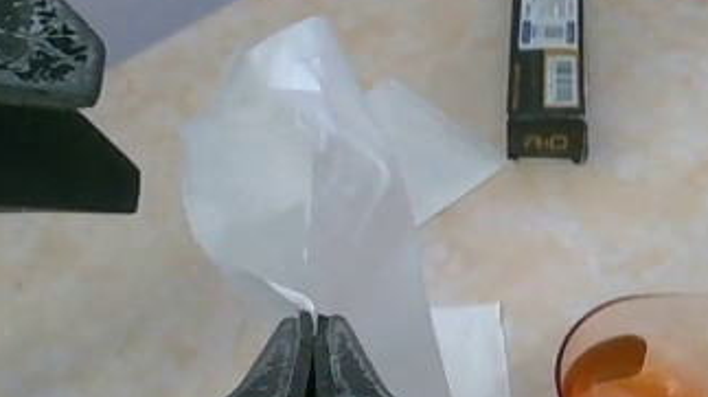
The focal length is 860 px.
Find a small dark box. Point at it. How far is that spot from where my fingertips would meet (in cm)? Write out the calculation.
Where the fingertips would meet: pixel (315, 336), depth ≈ 14.9 cm
Small dark box: pixel (549, 38), depth ≈ 54.4 cm
Forward = object depth - fingertip depth = 54.4 - 14.9 = 39.5 cm
Right of the fingertips ≈ 13.8 cm
Down from the fingertips ≈ -13.5 cm
Straight-line distance = √(forward² + right² + down²) = √(39.5² + 13.8² + (-13.5)²) = 44.0 cm
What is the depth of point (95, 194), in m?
0.236
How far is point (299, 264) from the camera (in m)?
0.150
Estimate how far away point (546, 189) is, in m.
0.518
